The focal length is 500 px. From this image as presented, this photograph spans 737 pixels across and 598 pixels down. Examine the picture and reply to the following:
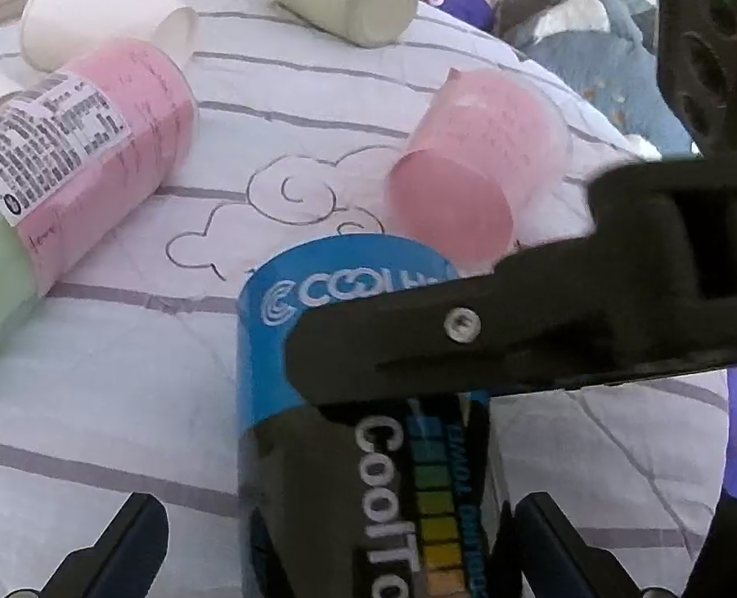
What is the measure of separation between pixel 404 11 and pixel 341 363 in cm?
30.1

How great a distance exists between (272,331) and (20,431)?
0.096 m

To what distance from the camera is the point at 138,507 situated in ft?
0.311

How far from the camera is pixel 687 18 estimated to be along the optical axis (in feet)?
0.322

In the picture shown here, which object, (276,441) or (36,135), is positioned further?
(36,135)

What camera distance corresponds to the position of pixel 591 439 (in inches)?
6.65

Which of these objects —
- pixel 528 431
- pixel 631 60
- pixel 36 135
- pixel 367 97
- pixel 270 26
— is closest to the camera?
pixel 36 135

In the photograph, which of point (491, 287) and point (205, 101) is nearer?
point (491, 287)

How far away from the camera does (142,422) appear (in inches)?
5.49

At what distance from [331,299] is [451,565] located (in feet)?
0.198

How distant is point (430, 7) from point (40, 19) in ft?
1.038

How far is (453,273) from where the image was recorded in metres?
0.125

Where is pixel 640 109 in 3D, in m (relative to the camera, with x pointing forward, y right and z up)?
(0.664, 0.422, 0.306)

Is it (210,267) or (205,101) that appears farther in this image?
(205,101)

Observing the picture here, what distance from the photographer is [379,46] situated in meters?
0.317

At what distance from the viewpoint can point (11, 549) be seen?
0.105m

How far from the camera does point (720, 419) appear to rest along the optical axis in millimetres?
192

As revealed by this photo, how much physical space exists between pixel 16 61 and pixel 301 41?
0.194 m

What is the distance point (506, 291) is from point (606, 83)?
2.597ft

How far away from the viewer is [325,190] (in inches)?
8.52

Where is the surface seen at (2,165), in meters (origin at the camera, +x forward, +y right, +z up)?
(0.117, -0.107, 0.044)

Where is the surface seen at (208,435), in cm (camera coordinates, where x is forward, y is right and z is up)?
(14.2, -4.8, -4.0)

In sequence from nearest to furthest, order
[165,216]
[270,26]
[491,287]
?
1. [491,287]
2. [165,216]
3. [270,26]
